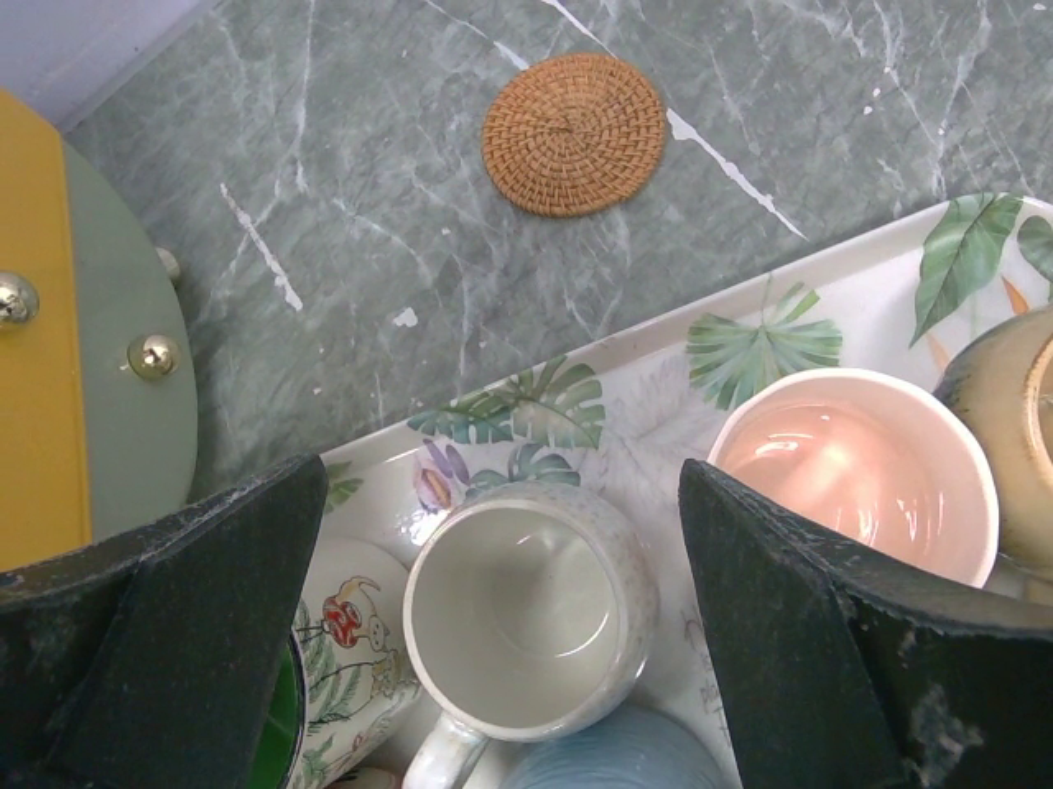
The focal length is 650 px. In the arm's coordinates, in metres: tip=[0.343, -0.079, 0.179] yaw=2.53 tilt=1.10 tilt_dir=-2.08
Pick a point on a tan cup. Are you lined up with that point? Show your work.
Tan cup: pixel (992, 385)
Spot straight below the gripper: (581, 502)
Offset right in the image ≈ 0.137 m
Offset up in the image ≈ 0.036 m
Image right, in the arm's axes = (cos(yaw), sin(yaw)) = (cos(2.53), sin(2.53)) = (-0.819, 0.574)
Image up, in the arm's axes = (-sin(yaw), cos(yaw)) = (-0.574, -0.819)
Move = offset right × image right + offset up × image up = 0.137 × (-0.819, 0.574) + 0.036 × (-0.574, -0.819) = (-0.133, 0.049) m
Target = tip + move = (0.343, -0.079) + (-0.133, 0.049) = (0.210, -0.030) m
Length of the move = √((-0.133)² + 0.049²) = 0.142 m
Lined up (within 0.02 m)? 0.142 ≥ 0.02, so no
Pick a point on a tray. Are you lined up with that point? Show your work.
Tray: pixel (609, 418)
Spot straight below the gripper: (581, 502)
Offset right in the image ≈ 0.004 m
Offset up in the image ≈ 0.044 m
Image right, in the arm's axes = (cos(yaw), sin(yaw)) = (cos(2.53), sin(2.53)) = (-0.819, 0.574)
Image up, in the arm's axes = (-sin(yaw), cos(yaw)) = (-0.574, -0.819)
Move = offset right × image right + offset up × image up = 0.004 × (-0.819, 0.574) + 0.044 × (-0.574, -0.819) = (-0.029, -0.034) m
Target = tip + move = (0.343, -0.079) + (-0.029, -0.034) = (0.314, -0.113) m
Length of the move = √((-0.029)² + (-0.034)²) = 0.045 m
Lined up (within 0.02 m)? 0.045 ≥ 0.02, so no
